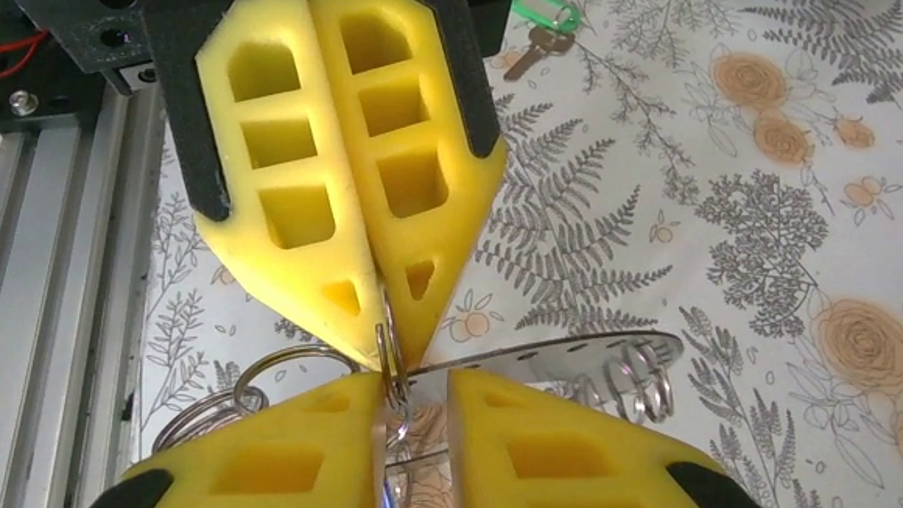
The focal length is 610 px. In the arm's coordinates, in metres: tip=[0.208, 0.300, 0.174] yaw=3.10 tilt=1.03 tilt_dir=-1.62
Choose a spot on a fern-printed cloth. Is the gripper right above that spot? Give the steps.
Fern-printed cloth: at (654, 184)
Spot straight below the gripper: (410, 501)
Error right in the image ≈ 0.122 m
Error up in the image ≈ 0.136 m
Image right, in the arm's axes = (cos(yaw), sin(yaw)) = (cos(3.10), sin(3.10)) = (-0.999, 0.042)
Image up, in the arm's axes = (-sin(yaw), cos(yaw)) = (-0.042, -0.999)
Move = error right × image right + error up × image up = 0.122 × (-0.999, 0.042) + 0.136 × (-0.042, -0.999) = (-0.128, -0.131) m
Goal = tip + move = (0.208, 0.300) + (-0.128, -0.131) = (0.080, 0.169) m
Length of the move = √((-0.128)² + (-0.131)²) = 0.183 m
Lined up (within 0.02 m)? 0.183 ≥ 0.02, so no
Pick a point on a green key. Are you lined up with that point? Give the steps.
Green key: at (542, 10)
Spot straight below the gripper: (410, 501)
Error right in the image ≈ 0.083 m
Error up in the image ≈ 0.259 m
Image right, in the arm's axes = (cos(yaw), sin(yaw)) = (cos(3.10), sin(3.10)) = (-0.999, 0.042)
Image up, in the arm's axes = (-sin(yaw), cos(yaw)) = (-0.042, -0.999)
Move = error right × image right + error up × image up = 0.083 × (-0.999, 0.042) + 0.259 × (-0.042, -0.999) = (-0.094, -0.255) m
Goal = tip + move = (0.208, 0.300) + (-0.094, -0.255) = (0.114, 0.045) m
Length of the move = √((-0.094)² + (-0.255)²) = 0.272 m
Lined up (within 0.02 m)? 0.272 ≥ 0.02, so no
